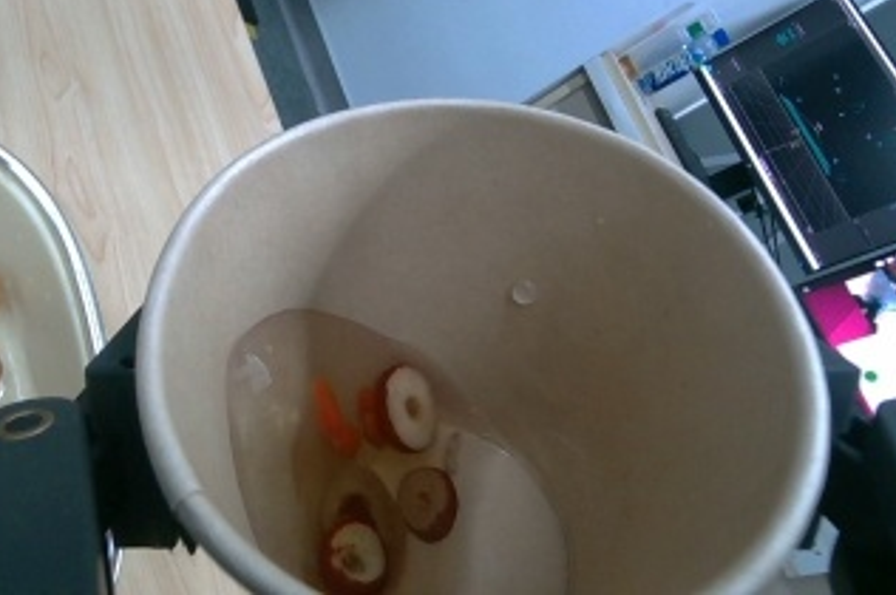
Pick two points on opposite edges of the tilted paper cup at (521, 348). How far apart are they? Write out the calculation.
Physical span ≈ 7.7 cm
Edge pixels: (140, 348), (815, 348)
Span in pixels = 815 − 140 = 675 px
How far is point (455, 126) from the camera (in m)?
0.099
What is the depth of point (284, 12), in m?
1.818
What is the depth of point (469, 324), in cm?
12.7
